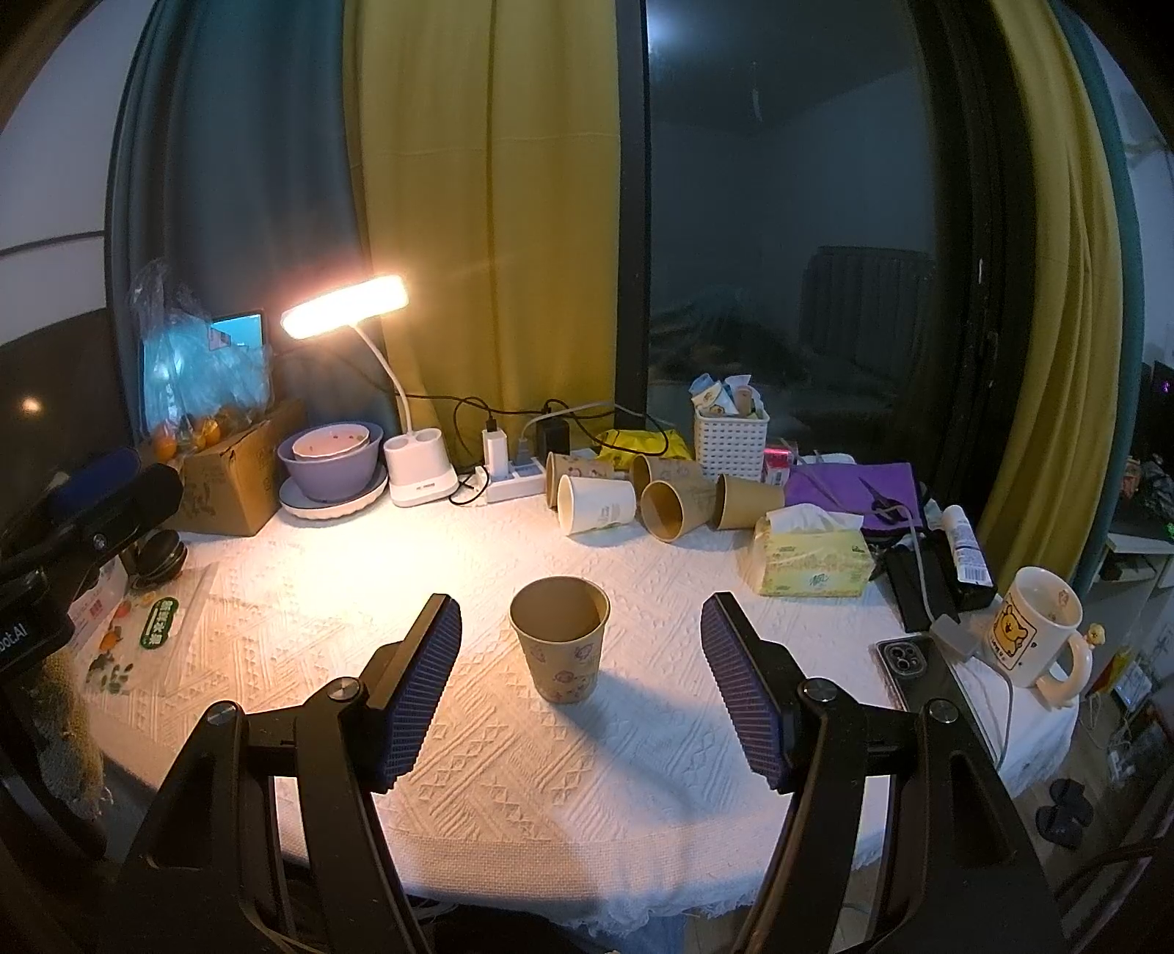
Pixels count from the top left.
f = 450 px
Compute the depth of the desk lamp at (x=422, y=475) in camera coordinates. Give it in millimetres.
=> about 628 mm
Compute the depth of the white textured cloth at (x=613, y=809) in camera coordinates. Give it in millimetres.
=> about 243 mm
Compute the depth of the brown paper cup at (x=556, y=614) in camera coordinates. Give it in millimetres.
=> about 345 mm
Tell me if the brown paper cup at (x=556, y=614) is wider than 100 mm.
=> no
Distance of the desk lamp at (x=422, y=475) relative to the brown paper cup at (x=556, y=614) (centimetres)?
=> about 37.1 cm
